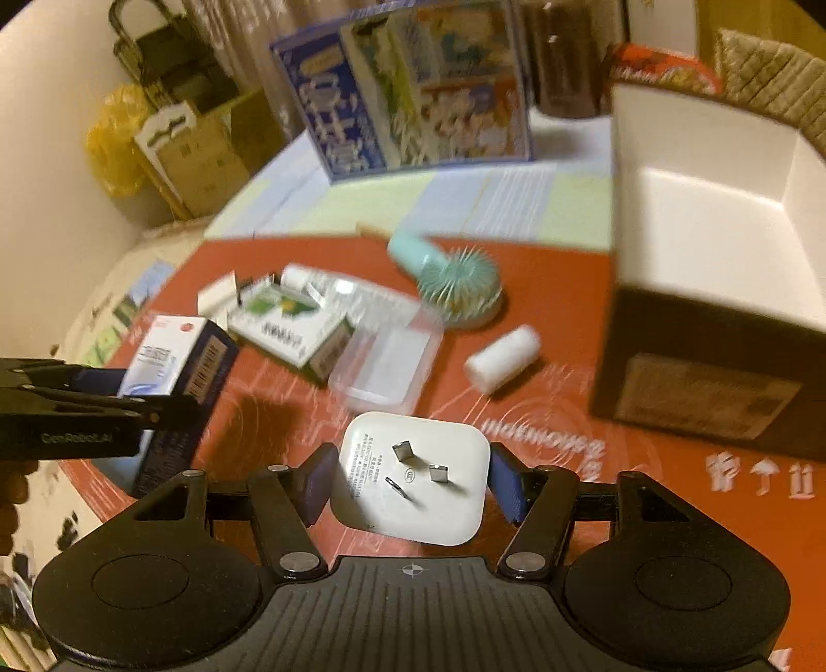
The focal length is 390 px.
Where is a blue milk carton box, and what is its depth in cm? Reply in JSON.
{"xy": [413, 93], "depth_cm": 36.5}
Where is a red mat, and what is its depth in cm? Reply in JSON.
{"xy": [542, 290], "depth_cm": 29.8}
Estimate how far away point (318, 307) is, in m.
0.306
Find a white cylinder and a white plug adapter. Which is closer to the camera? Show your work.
White cylinder: pixel (504, 362), depth ≈ 24.0 cm
White plug adapter: pixel (413, 484), depth ≈ 12.2 cm
Compare the depths: 12.2 < 24.0
Answer: white plug adapter
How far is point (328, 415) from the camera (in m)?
0.278
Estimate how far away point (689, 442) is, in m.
0.193
